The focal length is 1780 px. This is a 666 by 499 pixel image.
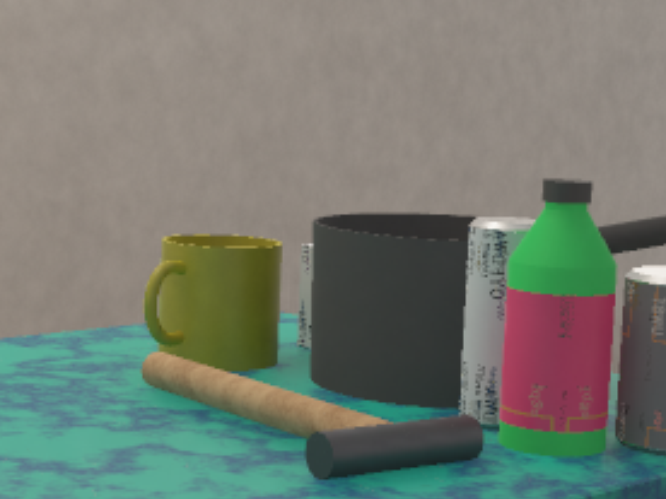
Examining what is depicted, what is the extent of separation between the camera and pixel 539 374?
3.510 feet

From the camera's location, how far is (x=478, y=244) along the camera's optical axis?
1.13 meters

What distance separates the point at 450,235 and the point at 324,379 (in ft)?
0.63

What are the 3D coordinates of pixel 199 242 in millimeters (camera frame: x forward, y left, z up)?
(1381, 104, 6)

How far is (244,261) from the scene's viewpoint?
1.30 m

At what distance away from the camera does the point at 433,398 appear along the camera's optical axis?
3.952 feet

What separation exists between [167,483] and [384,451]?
0.12 m

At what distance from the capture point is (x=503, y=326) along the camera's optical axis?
1.13 m

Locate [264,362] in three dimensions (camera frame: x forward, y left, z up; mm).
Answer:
(1326, 51, -85)

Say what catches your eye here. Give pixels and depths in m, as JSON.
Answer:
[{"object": "hammer", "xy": [307, 415], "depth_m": 1.071}]

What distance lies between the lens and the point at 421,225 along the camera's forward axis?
1384mm

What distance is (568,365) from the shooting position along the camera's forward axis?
106.6 centimetres

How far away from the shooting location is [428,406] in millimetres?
1206
